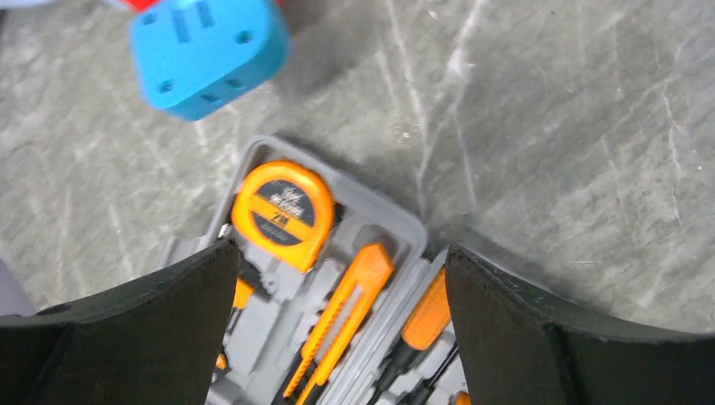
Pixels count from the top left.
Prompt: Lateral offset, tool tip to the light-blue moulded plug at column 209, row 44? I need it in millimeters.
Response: Measured left/right from the fingertips, the light-blue moulded plug at column 209, row 44 sits 54 millimetres left.

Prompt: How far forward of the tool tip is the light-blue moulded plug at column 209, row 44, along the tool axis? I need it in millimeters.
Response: The approach-axis offset between the TCP and the light-blue moulded plug at column 209, row 44 is 61 millimetres.

